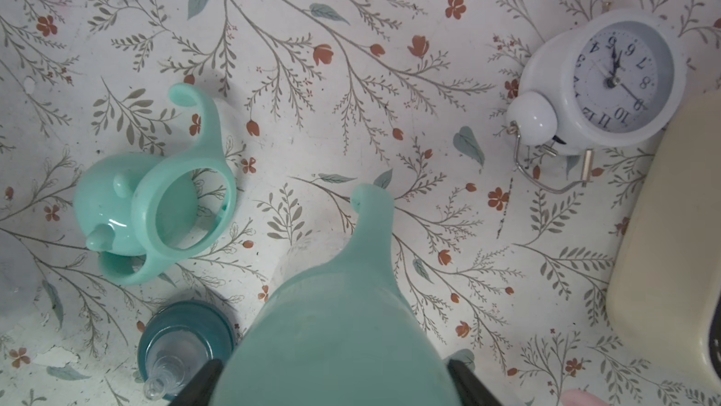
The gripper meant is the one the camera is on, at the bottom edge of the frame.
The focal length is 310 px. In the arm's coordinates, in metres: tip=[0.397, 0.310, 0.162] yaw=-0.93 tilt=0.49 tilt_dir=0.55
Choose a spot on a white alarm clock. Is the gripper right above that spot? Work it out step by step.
White alarm clock: at (602, 80)
Going straight down, the gripper lands at: (336, 380)
Gap right in the image ≈ 0.182 m
Gap up in the image ≈ 0.131 m
Image right, in the arm's axes = (cos(yaw), sin(yaw)) = (cos(-0.93), sin(-0.93)) = (0.598, -0.802)
Image up, in the arm's axes = (-sin(yaw), cos(yaw)) = (0.802, 0.598)
Move = gap right * image right + gap up * image up = 0.182 * (0.598, -0.802) + 0.131 * (0.802, 0.598) = (0.214, -0.068) m
New position = tip + move = (0.397, 0.310) + (0.214, -0.068) = (0.611, 0.242) m
Distance to move = sqrt(0.214^2 + (-0.068)^2) = 0.225 m
Lined up (within 0.02 m)? 0.225 >= 0.02, so no
